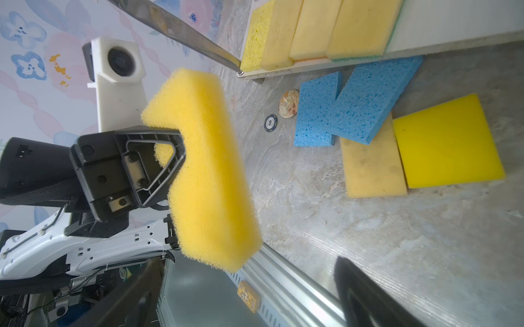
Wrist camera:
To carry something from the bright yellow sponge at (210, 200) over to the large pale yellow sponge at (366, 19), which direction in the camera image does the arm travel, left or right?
Right
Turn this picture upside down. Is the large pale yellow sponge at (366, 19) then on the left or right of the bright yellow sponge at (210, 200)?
Left
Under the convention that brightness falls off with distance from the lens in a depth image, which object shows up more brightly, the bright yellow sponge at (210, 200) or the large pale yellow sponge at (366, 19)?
The bright yellow sponge
